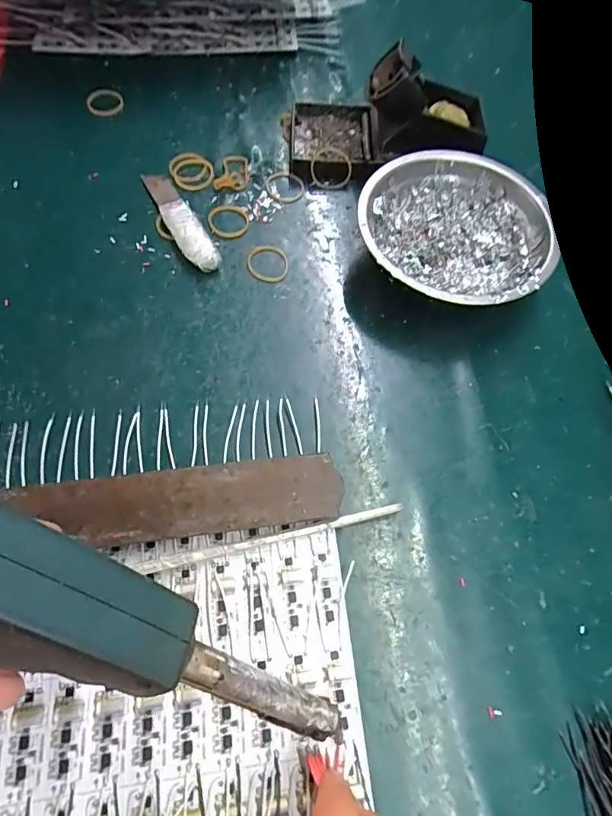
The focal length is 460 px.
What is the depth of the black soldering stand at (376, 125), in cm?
32.3
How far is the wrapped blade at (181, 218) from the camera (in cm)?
31.9
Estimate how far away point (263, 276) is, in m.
0.310
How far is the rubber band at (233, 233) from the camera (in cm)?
32.3
